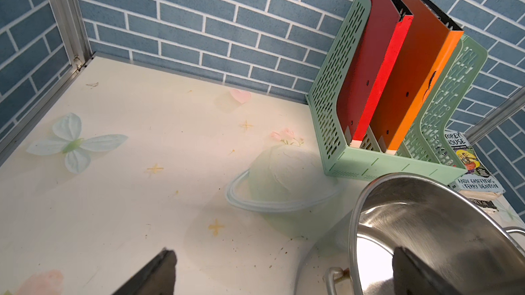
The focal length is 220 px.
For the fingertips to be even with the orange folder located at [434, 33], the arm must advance 292 millimeters.
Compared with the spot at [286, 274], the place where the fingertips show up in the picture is higher.
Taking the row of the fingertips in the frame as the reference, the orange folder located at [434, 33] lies above it.
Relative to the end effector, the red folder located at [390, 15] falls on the right.
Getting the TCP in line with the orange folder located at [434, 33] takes 224 millimeters to the right and 52 millimeters up.
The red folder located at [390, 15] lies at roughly 321 millimeters from the camera.
